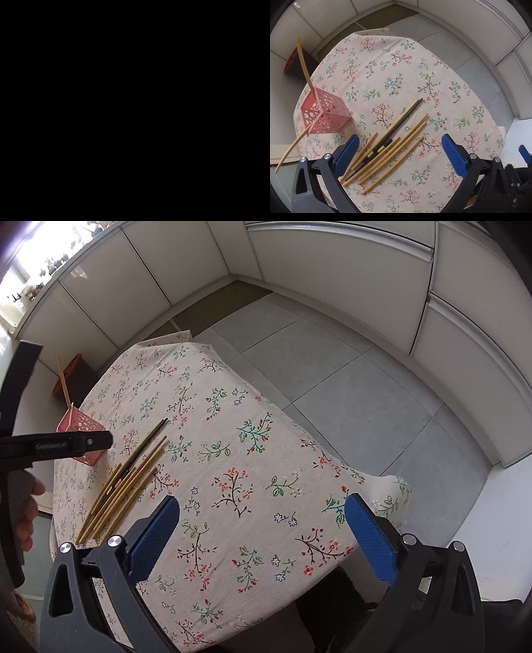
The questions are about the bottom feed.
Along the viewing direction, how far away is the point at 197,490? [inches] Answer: 9.3 inches.
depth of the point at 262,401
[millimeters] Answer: 271 millimeters.
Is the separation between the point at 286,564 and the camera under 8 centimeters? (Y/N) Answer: N.
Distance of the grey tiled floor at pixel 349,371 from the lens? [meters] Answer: 0.554 meters.
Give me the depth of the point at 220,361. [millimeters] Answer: 361 millimeters.
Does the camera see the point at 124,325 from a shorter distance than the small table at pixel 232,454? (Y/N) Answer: N.
